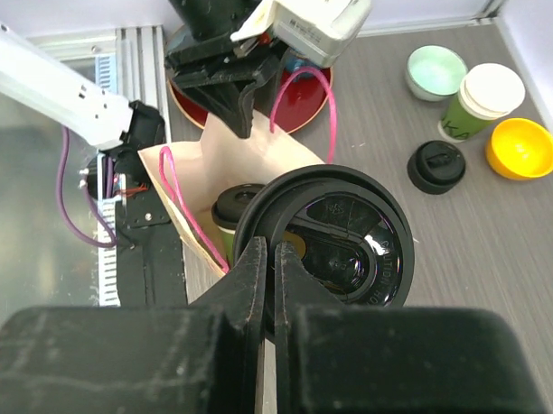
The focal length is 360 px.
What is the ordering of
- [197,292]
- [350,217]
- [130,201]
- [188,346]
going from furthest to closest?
[130,201] > [197,292] > [350,217] > [188,346]

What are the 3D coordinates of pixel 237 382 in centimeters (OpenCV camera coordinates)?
(-0.6, 2.8, 5.7)

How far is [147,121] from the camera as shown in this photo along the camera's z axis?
484 millimetres

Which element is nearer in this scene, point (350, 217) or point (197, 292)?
point (350, 217)

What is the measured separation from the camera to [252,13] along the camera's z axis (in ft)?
0.77

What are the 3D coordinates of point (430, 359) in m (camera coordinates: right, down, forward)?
(0.014, 0.014, 0.032)

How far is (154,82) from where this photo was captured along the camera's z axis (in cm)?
65.9

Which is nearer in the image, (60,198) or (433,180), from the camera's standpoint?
(60,198)

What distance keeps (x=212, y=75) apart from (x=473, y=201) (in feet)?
1.75

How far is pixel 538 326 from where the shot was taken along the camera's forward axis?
547 mm

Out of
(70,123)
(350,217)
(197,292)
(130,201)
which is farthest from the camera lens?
(130,201)

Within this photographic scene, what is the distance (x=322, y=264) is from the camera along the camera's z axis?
15.4 cm

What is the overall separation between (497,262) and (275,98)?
1.582 feet

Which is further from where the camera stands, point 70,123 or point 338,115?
point 338,115

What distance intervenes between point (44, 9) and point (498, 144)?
84.0cm

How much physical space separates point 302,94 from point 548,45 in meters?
0.49

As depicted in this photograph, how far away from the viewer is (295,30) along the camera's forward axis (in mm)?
203

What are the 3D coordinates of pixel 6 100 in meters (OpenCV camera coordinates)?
(-0.488, -0.193, 0.634)

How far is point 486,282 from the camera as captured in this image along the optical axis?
56.6 cm

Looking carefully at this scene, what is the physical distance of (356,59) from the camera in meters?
0.70

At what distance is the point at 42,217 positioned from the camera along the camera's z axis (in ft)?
1.86

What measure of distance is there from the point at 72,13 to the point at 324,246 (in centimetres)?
73.5

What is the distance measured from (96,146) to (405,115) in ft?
1.73
